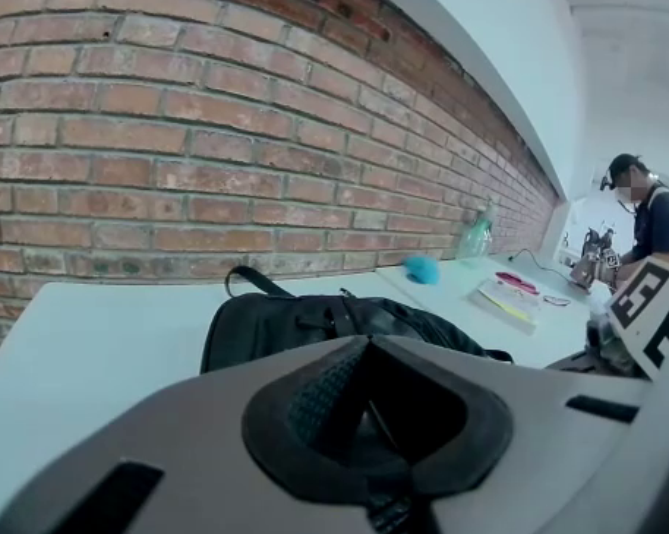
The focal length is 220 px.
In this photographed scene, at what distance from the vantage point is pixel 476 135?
62.5cm

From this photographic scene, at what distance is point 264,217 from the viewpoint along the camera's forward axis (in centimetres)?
44.1

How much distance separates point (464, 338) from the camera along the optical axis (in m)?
0.311

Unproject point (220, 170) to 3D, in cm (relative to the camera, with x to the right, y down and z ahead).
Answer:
(-21.2, -16.8, 35.9)

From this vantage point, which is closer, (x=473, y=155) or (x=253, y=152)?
(x=253, y=152)

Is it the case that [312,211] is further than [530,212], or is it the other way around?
[530,212]

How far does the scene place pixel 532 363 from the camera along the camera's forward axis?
0.352 m

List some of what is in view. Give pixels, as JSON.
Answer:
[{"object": "person", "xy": [658, 230]}]

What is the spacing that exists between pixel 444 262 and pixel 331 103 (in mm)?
719

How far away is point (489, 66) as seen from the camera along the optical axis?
0.353 metres

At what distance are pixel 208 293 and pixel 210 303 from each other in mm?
32

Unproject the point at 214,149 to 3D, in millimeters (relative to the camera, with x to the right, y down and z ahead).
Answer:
(-219, -198, 338)

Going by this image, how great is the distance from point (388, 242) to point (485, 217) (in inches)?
17.86

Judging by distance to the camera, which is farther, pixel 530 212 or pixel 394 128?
pixel 530 212

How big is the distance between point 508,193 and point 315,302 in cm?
127.4

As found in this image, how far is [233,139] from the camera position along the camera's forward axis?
0.343m

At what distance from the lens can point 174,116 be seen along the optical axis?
0.279m

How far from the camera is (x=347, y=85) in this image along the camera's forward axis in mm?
373
